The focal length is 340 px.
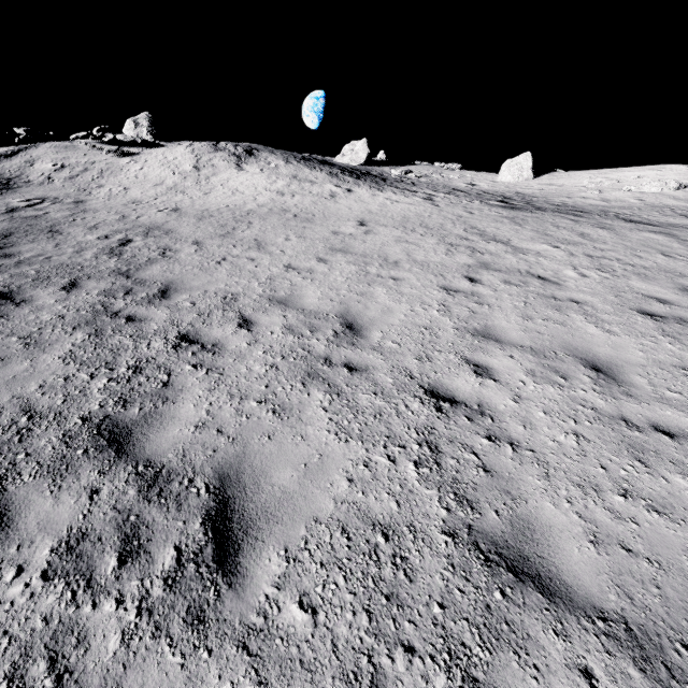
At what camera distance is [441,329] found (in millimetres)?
6492

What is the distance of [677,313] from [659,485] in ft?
18.6

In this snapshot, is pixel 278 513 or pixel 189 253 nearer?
pixel 278 513

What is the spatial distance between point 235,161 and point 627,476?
91.2 ft

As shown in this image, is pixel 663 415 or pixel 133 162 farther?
pixel 133 162

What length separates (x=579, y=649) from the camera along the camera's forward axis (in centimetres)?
240

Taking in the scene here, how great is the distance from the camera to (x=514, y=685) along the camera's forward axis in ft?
7.29

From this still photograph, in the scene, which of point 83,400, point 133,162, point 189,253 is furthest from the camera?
point 133,162

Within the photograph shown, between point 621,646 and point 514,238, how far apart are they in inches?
491

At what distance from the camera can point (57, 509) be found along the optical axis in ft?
9.96

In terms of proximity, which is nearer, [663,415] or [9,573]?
[9,573]

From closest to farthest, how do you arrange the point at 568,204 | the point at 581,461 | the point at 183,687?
1. the point at 183,687
2. the point at 581,461
3. the point at 568,204

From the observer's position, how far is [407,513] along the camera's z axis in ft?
10.6

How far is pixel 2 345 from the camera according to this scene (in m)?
5.14

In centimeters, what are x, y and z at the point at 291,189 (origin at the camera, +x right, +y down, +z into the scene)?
(-299, -884, 1970)

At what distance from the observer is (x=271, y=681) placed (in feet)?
7.11

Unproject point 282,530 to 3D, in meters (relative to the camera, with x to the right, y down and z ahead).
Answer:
(-0.54, 1.63, 3.01)

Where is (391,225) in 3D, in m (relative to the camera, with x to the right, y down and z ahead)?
(1.94, -4.81, 13.93)

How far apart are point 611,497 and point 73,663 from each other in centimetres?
465

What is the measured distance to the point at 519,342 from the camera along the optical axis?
20.2 ft

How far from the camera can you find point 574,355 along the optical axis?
5.85 m

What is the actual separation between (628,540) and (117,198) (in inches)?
819

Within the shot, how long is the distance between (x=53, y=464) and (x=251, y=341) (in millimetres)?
2980
